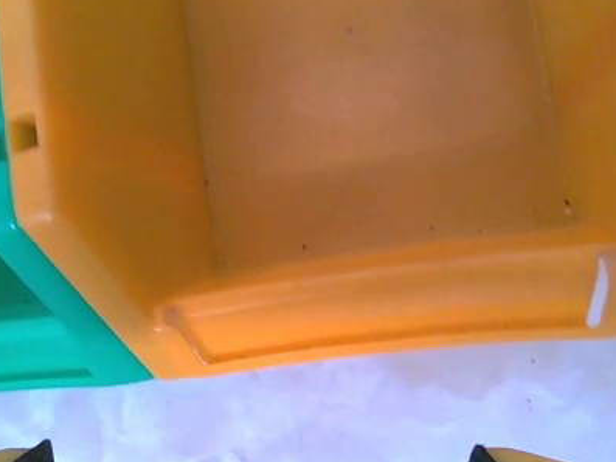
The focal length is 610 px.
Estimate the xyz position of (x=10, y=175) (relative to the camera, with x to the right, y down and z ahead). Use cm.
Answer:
(-5.8, -1.1, 11.5)

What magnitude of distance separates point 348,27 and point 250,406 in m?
0.117

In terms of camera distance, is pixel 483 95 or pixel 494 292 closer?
pixel 494 292

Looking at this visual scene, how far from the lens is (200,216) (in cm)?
17.7

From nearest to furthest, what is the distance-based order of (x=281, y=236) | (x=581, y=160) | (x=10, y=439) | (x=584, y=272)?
(x=584, y=272) < (x=581, y=160) < (x=281, y=236) < (x=10, y=439)

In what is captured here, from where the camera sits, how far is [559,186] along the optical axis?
165 mm

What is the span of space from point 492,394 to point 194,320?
0.085 meters

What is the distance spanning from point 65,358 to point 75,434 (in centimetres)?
5.7

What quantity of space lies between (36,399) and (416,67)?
0.542ft

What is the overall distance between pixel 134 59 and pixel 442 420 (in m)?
0.127

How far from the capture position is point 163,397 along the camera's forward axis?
7.56 inches

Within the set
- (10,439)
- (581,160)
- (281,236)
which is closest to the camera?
(581,160)

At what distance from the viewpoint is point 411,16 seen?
177 mm

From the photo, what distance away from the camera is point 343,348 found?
0.471 feet

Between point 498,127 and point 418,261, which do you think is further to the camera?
point 498,127

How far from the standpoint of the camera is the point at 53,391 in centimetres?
20.2

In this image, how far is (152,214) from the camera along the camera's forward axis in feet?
0.485

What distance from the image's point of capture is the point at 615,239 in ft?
0.397

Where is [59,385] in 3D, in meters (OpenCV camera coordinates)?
(-0.069, 0.043, 0.164)

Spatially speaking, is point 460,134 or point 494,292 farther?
point 460,134

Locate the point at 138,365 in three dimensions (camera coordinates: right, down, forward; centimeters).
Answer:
(-4.4, 3.5, 15.3)

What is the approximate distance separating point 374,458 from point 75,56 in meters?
0.133

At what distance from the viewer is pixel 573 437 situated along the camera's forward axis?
0.164 metres
